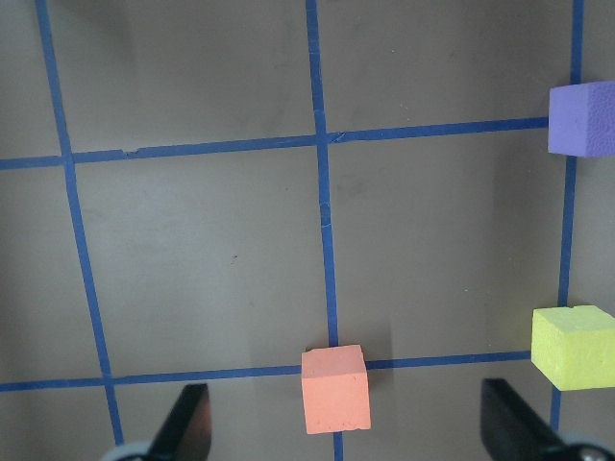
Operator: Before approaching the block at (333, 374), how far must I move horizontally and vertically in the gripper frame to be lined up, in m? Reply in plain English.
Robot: Move 0.010 m to the right and 0.099 m down.
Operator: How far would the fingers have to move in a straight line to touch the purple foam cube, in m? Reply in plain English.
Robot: Estimated at 0.336 m.
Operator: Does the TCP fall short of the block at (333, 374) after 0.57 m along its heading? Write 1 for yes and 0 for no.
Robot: 0
